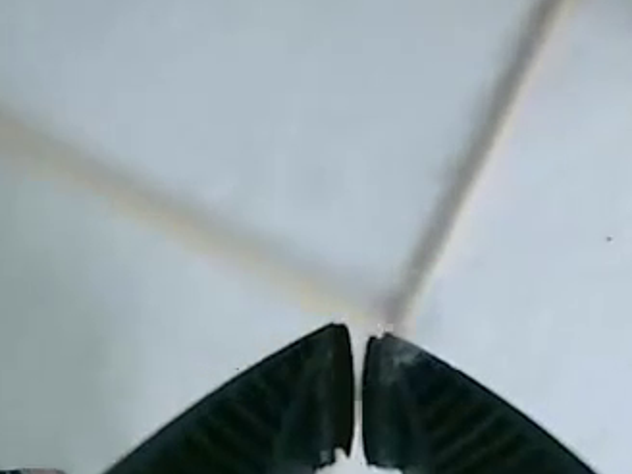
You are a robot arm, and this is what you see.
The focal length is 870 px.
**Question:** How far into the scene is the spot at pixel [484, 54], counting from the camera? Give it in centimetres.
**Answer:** 21.6 centimetres.

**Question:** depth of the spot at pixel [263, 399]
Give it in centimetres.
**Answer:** About 11.4 centimetres from the camera.

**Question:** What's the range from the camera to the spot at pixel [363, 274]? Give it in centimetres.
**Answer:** The depth is 23.0 centimetres.

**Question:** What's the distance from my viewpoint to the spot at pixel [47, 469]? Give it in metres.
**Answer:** I'd say 0.237 metres.

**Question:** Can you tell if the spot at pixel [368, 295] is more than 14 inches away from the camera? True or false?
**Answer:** false

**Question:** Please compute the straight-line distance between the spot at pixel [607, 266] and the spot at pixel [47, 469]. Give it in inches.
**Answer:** That's roughly 6.2 inches.

